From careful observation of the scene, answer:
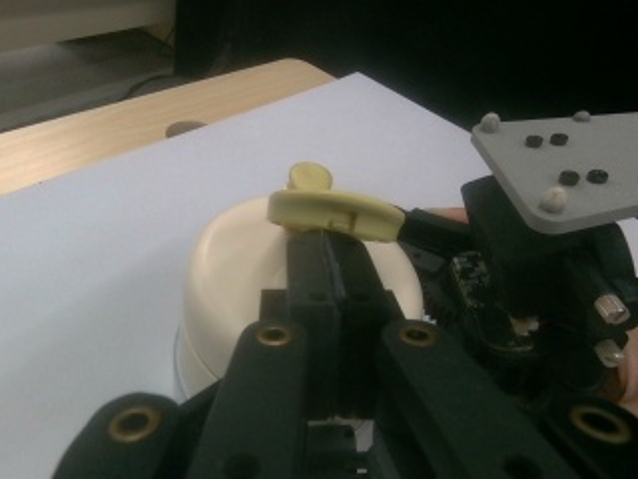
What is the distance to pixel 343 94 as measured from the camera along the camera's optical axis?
50.0 cm

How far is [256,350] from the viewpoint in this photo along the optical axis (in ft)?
0.22

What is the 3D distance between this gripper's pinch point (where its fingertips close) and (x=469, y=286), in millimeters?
72

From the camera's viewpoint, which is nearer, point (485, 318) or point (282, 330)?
point (282, 330)

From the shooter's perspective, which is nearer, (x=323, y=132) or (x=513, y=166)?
(x=513, y=166)

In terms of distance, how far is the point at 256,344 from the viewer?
0.225 ft

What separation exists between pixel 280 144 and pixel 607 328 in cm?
32.3

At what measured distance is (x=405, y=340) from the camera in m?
0.07

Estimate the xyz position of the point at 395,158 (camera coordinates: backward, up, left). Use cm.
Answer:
(-42.8, 7.8, -7.3)

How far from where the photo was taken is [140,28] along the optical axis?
198.3 cm

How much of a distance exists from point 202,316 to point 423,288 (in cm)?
9.5

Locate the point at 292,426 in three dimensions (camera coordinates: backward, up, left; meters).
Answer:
(-0.054, -0.023, 0.003)

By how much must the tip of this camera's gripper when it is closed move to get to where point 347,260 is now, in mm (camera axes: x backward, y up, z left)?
(21, 3, -7)

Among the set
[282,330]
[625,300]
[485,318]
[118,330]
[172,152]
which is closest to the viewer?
[282,330]

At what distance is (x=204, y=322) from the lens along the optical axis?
0.12 m

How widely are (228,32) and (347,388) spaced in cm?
140.6

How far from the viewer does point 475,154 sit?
47.3cm

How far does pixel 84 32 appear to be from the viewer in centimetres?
138.7

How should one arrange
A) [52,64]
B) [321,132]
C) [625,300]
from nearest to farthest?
[625,300], [321,132], [52,64]

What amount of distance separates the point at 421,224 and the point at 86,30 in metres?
1.62

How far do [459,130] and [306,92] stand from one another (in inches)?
7.06

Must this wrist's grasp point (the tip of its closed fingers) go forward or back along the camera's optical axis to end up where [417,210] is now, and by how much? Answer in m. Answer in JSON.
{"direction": "forward", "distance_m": 0.086}

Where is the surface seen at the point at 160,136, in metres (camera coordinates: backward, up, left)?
(-0.398, 0.097, 0.150)

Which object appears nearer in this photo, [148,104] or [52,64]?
[148,104]

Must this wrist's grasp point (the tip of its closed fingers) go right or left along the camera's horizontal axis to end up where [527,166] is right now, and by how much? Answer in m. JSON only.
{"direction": "right", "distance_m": 0.058}

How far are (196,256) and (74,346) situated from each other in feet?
0.43

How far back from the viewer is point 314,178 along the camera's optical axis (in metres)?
0.18
